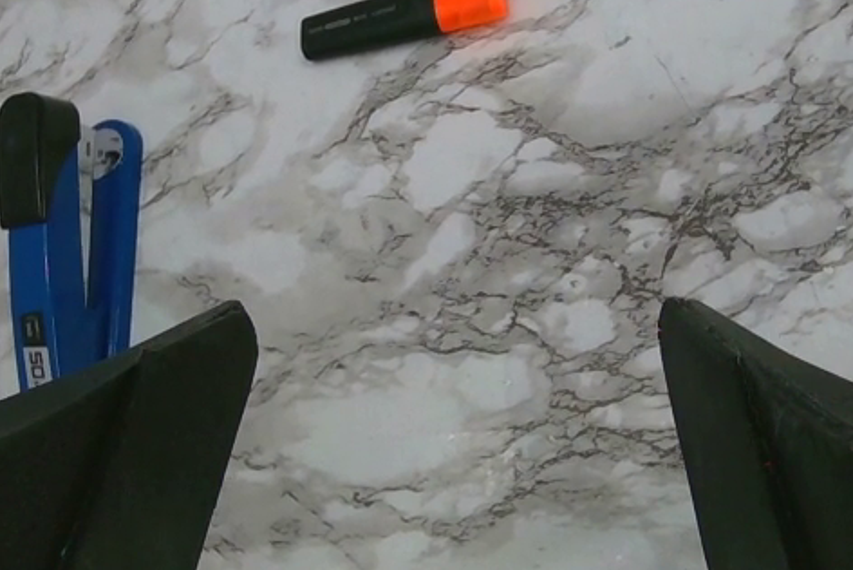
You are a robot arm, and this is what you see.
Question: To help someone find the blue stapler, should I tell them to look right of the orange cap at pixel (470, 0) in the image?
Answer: no

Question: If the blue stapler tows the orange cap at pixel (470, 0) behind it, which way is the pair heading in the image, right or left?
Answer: left

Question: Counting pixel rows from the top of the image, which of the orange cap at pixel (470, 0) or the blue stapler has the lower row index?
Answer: the orange cap

